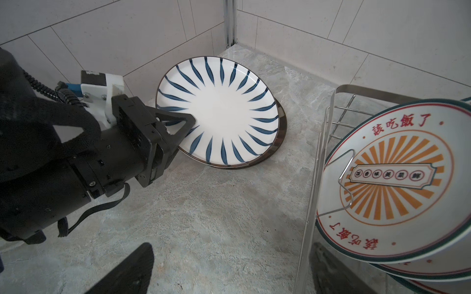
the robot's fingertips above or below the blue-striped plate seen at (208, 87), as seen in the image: below
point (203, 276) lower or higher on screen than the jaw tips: lower
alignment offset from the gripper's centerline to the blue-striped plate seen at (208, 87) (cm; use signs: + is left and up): [3, 6]
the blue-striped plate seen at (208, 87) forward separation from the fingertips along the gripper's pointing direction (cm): 26
